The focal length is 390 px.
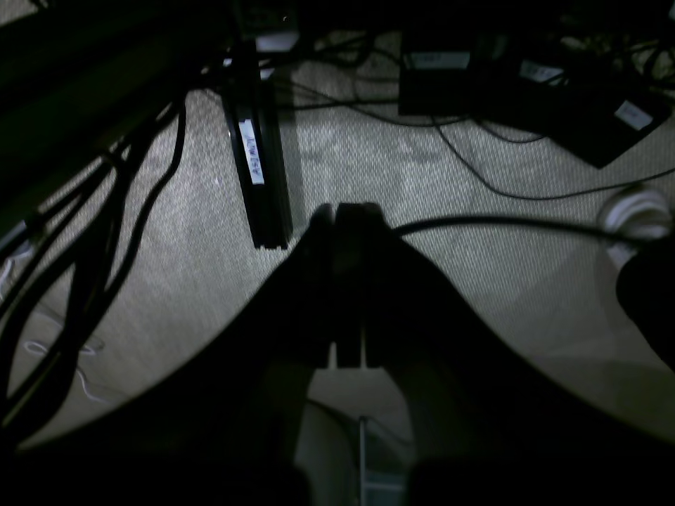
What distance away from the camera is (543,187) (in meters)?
0.60

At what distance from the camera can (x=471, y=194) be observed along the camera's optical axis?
0.63 metres

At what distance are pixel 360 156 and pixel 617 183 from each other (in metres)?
0.42

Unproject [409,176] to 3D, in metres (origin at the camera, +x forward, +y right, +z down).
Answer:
(0.621, 0.119, -0.126)

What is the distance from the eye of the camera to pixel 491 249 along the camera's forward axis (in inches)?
27.12

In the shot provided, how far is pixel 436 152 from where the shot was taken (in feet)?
1.93

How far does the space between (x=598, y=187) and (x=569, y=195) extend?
44 millimetres

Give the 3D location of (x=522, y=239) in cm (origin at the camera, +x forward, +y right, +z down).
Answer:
(66.8, 33.5, -2.5)

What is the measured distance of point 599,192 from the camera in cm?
59.5

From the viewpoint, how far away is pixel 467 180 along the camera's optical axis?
2.011 ft

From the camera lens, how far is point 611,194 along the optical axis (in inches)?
23.40

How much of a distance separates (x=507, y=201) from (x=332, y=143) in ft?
1.01

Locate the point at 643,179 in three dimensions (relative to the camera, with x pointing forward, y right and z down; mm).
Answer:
(571, 495, -119)

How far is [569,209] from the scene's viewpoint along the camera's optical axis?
2.037 ft

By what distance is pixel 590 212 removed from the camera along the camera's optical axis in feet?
2.04
